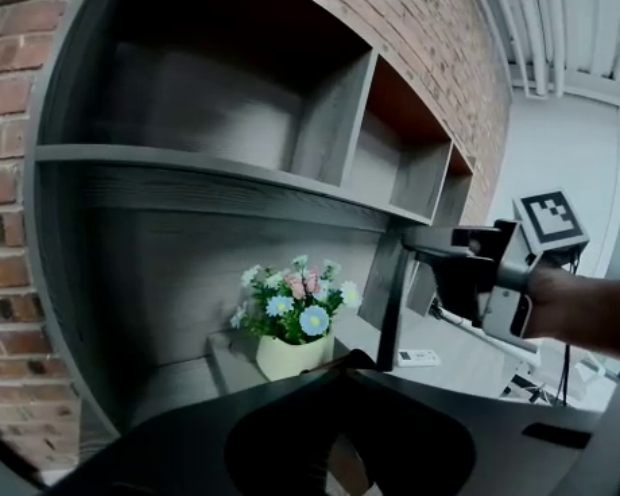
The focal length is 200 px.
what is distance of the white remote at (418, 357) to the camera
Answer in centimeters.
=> That's 42.0 cm.
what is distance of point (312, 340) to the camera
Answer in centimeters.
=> That's 28.0 cm.
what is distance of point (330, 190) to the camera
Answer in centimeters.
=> That's 24.9 cm.
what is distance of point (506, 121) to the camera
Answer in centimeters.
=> That's 115.0 cm.
